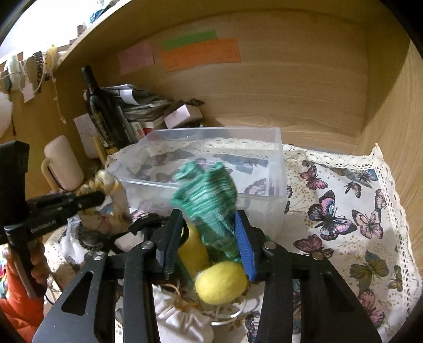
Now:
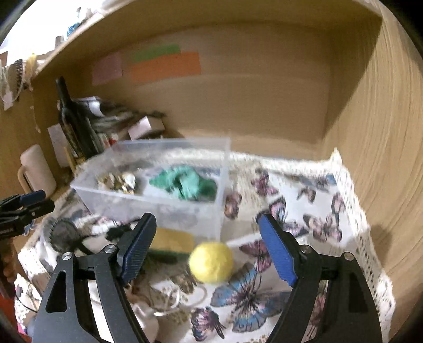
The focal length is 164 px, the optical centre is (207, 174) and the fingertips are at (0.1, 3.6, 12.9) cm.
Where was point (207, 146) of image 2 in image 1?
[250, 136]
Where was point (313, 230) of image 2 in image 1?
[360, 226]
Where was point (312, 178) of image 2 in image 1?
[355, 172]
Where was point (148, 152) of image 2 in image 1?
[187, 141]
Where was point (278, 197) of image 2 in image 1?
[327, 191]
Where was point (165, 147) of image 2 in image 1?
[205, 136]
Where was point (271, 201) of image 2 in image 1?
[321, 195]
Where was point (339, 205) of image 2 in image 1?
[381, 202]
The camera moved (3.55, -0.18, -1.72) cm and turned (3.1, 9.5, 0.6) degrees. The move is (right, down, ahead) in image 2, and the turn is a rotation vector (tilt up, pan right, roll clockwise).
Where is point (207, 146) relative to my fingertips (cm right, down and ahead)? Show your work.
Same point in image 1: (250, 136)
Lens distortion: too large to triangulate
Depth by eye: about 30.1 cm
Right of the camera: about -0.1 cm
Down from the camera: about -5.3 cm
From the fingertips = (right, down, depth) - fingertips = (-0.1, -5.3, 30.1) - (0.1, 3.6, 12.9) = (-0.2, -8.9, 17.2) cm
Would closing now pinch that exact spot? no
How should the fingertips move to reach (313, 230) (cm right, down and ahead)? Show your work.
Same point in image 1: (360, 226)
Lens distortion: too large to triangulate
Depth by eye: about 18.8 cm
Right of the camera: about 15.2 cm
Down from the camera: about 8.0 cm
From the fingertips = (right, down, depth) - fingertips = (15.2, 8.0, 18.8) - (0.1, 3.6, 12.9) = (15.1, 4.4, 5.9) cm
Would closing now pinch that exact spot? no
